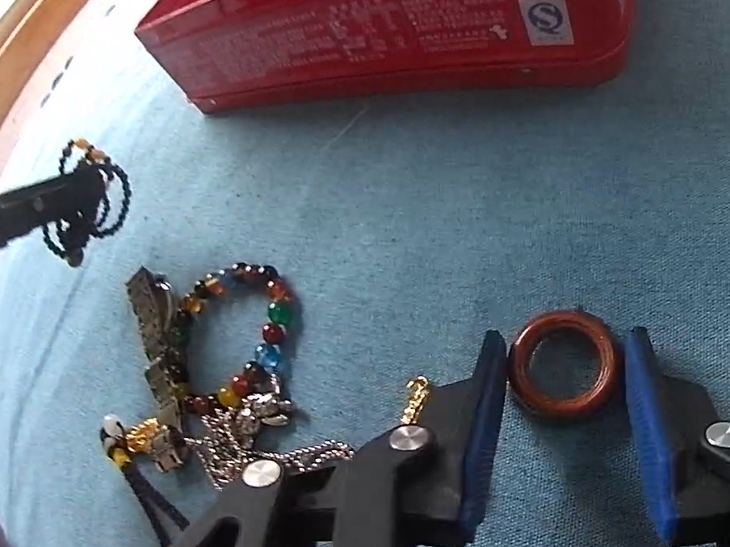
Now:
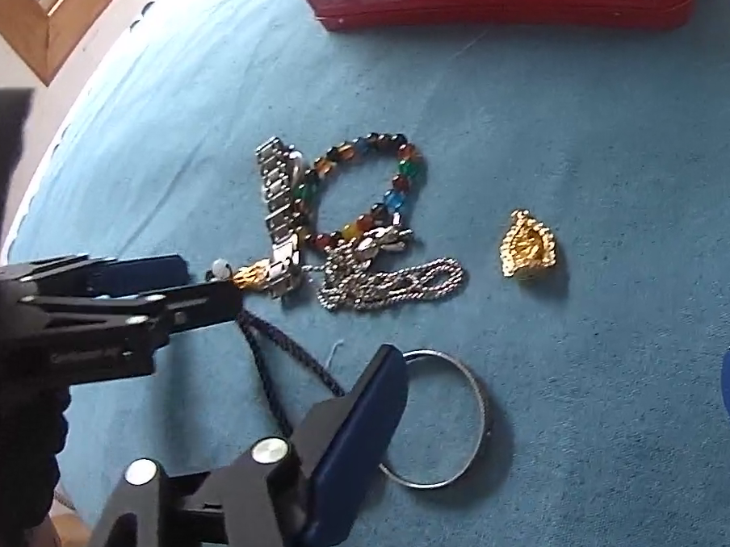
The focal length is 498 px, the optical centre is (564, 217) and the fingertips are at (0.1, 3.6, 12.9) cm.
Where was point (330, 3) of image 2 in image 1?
[197, 83]
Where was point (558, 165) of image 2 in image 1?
[461, 310]
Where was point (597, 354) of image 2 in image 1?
out of view
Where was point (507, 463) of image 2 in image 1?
out of view
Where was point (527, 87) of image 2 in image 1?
[416, 189]
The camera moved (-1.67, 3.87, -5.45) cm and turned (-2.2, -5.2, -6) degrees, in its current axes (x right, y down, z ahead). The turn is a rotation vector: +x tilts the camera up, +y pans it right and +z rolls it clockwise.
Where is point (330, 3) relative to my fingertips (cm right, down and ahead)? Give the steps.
Match in image 1: (197, 83)
Lens distortion: too large to triangulate
Depth by eye ≈ 26.8 cm
Right of the camera ≈ -14.7 cm
Down from the camera ≈ -13.5 cm
From the fingertips = (right, down, depth) − fingertips = (-14.7, -13.5, 26.8) − (0.1, 3.6, 12.9) = (-14.8, -17.1, 13.9) cm
Between the fingers? no
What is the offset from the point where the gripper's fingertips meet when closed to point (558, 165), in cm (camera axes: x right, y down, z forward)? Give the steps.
Match in image 1: (461, 310)
Lens distortion: small
With the camera's turn undone = (461, 310) rotated by (2.2, 5.2, 6) degrees = (500, 280)
Shift in y = 280 − 165 = 115 px
Pixels from centre = 280 − 217 = 63 px
Depth = (focal length × move down − pixels from centre × move ahead) ÷ shift = (498 × 3.87 − 63 × (-5.45)) ÷ 115 = (1927.26 − (-343.35)) ÷ 115 = 2270.61 ÷ 115 = 19.7 cm
Right of the camera = (x − centre x) × depth ÷ focal length = (558 − 564) × 19.7 ÷ 498 = -0.2 cm
Down from the camera = (y − centre y) × depth ÷ focal length = (165 − 217) × 19.7 ÷ 498 = -2.1 cm
From the fingertips = (right, down, depth) − fingertips = (-0.2, -2.1, 19.7) − (0.1, 3.6, 12.9) = (-0.3, -5.7, 6.8) cm
Between the fingers? no
